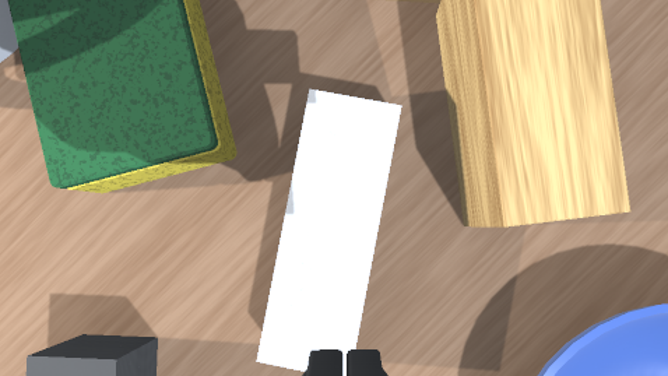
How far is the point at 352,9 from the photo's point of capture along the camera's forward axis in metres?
0.21

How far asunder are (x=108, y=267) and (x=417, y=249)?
0.14 m

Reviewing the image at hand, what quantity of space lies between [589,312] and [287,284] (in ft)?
0.42

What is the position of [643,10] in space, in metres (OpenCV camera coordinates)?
(0.133, -0.076, 0.197)

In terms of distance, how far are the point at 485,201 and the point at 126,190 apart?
0.15m

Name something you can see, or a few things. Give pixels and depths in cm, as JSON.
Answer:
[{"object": "block", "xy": [329, 228], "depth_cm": 17.3}, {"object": "sponge", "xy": [118, 70], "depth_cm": 17.7}]

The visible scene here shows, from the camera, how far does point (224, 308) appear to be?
200 millimetres

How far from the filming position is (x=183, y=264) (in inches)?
7.97

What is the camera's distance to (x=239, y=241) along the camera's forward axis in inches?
7.94

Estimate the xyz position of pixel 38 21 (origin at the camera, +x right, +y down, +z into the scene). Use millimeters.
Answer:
(-111, -62, 181)

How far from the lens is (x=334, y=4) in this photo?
0.21m

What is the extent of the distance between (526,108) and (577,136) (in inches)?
0.69

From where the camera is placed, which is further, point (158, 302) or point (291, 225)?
point (158, 302)

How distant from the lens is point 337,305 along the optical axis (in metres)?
0.17

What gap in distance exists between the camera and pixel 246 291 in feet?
0.66

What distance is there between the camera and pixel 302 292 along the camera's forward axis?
0.17m
